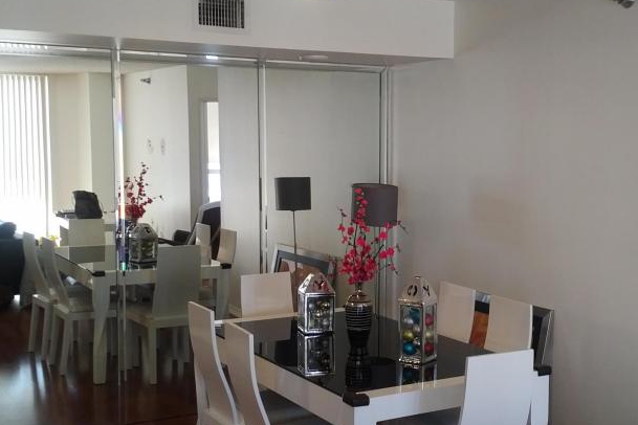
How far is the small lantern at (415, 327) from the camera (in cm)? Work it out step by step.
Edges: (417, 276), (418, 366)
Actual span ~ 38.8 cm
Span in the image = sqrt((418 - 417)**2 + (366 - 276)**2) = 90 px
Focal length ~ 840 px
Distance from the camera = focal length * actual span / span in the image = 840 * 38.8 / 90 = 362.1 cm
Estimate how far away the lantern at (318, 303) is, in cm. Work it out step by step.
Edges: (315, 272), (315, 334)
Actual span ~ 30.3 cm
Span in the image = 334 - 272 = 62 px
Distance from the camera = focal length * actual span / span in the image = 840 * 30.3 / 62 = 410.5 cm
